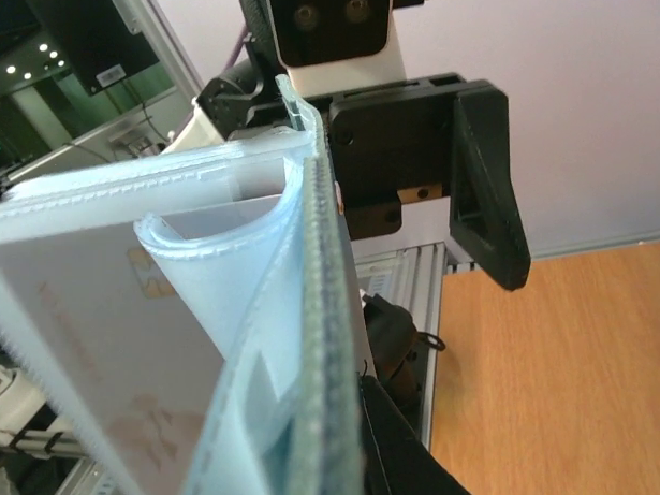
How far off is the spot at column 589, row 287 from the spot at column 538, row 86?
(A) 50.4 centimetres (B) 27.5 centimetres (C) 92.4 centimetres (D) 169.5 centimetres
B
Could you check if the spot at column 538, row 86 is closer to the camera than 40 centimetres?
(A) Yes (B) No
B
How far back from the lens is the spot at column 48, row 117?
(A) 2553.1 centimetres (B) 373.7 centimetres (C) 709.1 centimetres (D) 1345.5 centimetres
B
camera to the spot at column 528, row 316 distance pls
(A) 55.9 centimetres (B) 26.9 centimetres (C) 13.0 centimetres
A
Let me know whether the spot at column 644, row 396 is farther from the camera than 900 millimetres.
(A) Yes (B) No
B
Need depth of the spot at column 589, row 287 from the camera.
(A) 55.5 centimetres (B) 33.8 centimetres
A
